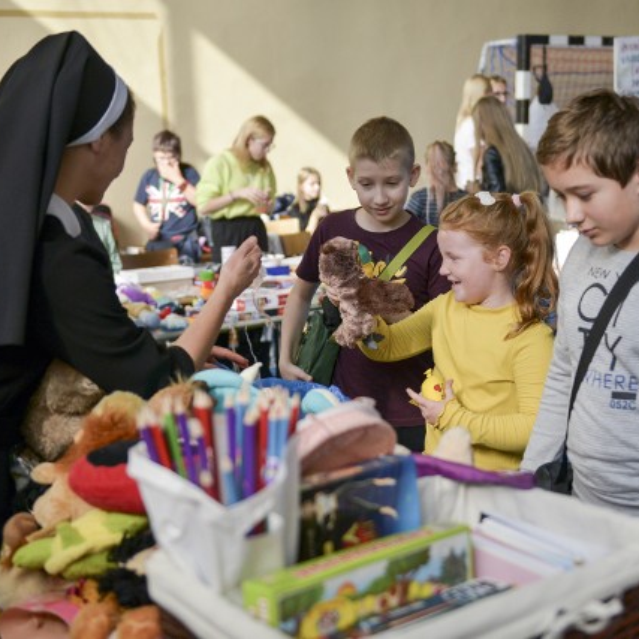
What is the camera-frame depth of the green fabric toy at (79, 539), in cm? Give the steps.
Edges: (22, 569), (144, 517)
Physical size across the line of sight ≈ 17.1 cm
Apparent size = √((144 - 22)² + (569 - 517)²) = 133 px
Focal length ≈ 1000 px
Depth = focal length · physical size / apparent size = 1000 · 17.1 / 133 = 128.6 cm
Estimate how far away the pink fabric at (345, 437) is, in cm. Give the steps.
Edges: (296, 453), (391, 425)
Physical size across the line of sight ≈ 11.1 cm
Apparent size = √((391 - 296)² + (453 - 425)²) = 99 px
Depth = focal length · physical size / apparent size = 1000 · 11.1 / 99 = 112.1 cm
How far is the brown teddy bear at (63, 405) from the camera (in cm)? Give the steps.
Edges: (83, 375), (27, 457)
Physical size across the line of sight ≈ 15.9 cm
Apparent size = √((83 - 27)² + (457 - 375)²) = 99 px
Depth = focal length · physical size / apparent size = 1000 · 15.9 / 99 = 160.6 cm
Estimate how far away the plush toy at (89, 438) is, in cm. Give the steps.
Edges: (145, 403), (33, 517)
Physical size across the line of sight ≈ 22.4 cm
Apparent size = √((145 - 33)² + (517 - 403)²) = 160 px
Depth = focal length · physical size / apparent size = 1000 · 22.4 / 160 = 140.0 cm
